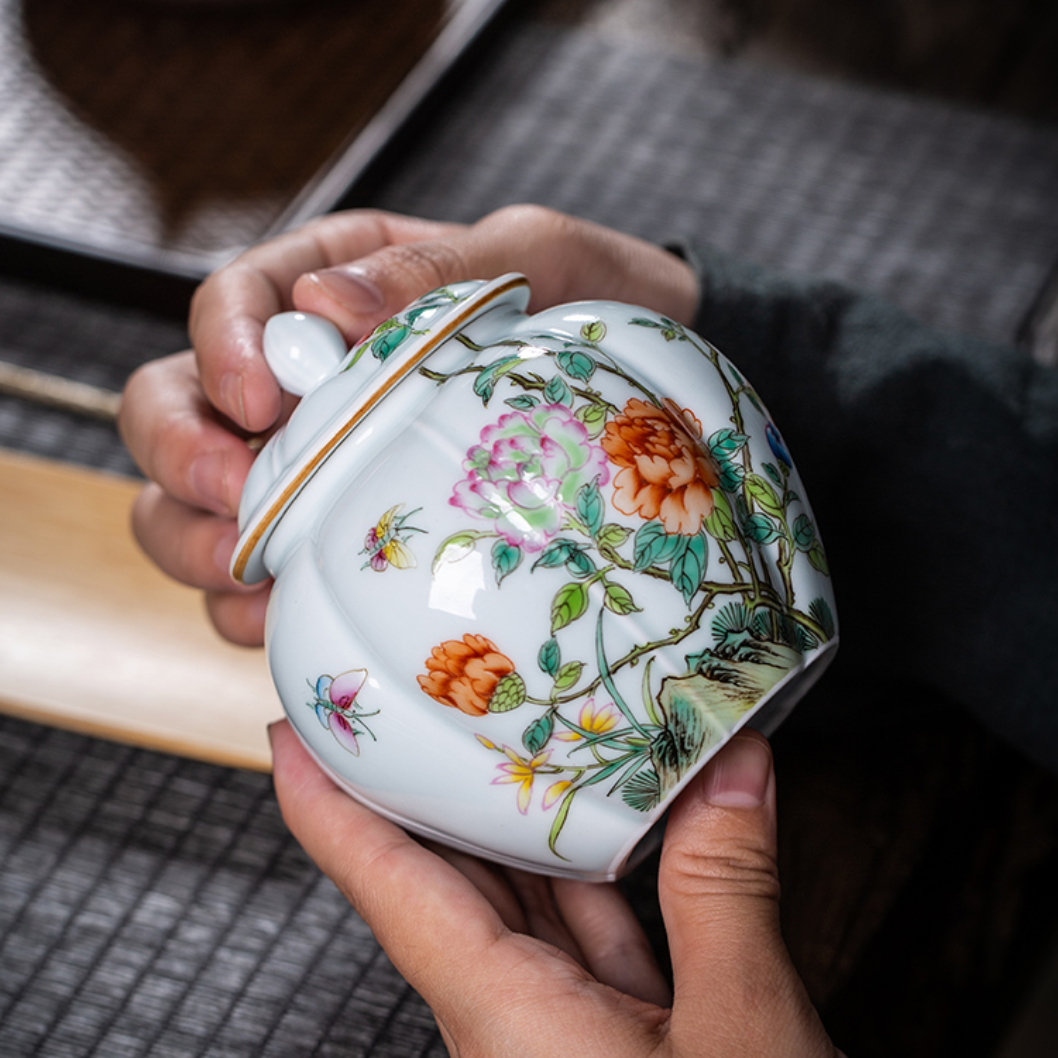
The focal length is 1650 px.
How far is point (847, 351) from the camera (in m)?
0.406
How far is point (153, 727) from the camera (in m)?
0.387
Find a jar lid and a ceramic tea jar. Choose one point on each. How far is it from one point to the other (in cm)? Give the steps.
Jar lid: pixel (353, 405), depth ≈ 28.4 cm
Ceramic tea jar: pixel (529, 567), depth ≈ 27.1 cm
Gap in the image plane ≈ 4.1 cm
Depth gap = 28.4 - 27.1 = 1.3 cm
Total distance = √(gap in the image plane² + depth gap²) = √(4.1² + 1.3²) = 4.3 cm
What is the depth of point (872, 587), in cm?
40.1
